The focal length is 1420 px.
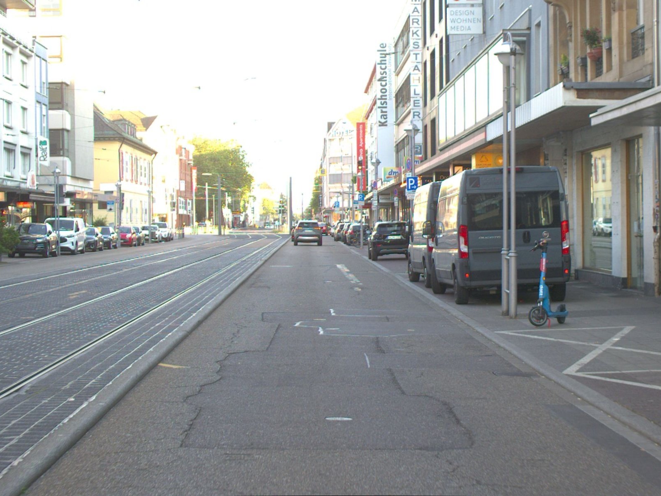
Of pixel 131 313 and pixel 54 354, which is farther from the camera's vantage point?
pixel 131 313

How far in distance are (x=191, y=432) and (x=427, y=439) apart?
1.71 meters

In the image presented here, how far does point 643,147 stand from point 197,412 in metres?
19.7

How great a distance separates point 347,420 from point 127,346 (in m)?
5.86

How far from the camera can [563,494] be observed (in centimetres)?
813

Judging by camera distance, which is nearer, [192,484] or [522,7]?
[192,484]

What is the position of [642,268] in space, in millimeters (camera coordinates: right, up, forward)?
(6464, -432, 29289)

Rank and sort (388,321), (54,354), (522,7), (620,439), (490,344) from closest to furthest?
1. (620,439)
2. (54,354)
3. (490,344)
4. (388,321)
5. (522,7)

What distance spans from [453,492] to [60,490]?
7.31 feet

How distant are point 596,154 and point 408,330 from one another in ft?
50.8

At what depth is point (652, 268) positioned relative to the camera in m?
29.4

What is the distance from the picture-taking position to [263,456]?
363 inches

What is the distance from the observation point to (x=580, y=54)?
3700cm

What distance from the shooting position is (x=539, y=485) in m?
8.29

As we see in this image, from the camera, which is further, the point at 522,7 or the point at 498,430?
the point at 522,7

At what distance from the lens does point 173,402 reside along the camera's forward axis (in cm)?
1195

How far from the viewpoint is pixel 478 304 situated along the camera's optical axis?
25.9m

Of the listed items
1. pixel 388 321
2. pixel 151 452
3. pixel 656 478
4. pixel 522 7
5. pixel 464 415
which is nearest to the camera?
pixel 656 478

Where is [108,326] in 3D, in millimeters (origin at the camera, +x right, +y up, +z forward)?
(-3005, -1057, 19157)

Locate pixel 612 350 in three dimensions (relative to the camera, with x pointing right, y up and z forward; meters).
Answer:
(3.35, -1.21, 16.79)

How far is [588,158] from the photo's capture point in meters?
34.4

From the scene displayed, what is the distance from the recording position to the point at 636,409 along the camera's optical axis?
38.3 feet

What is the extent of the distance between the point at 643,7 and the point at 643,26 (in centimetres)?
39
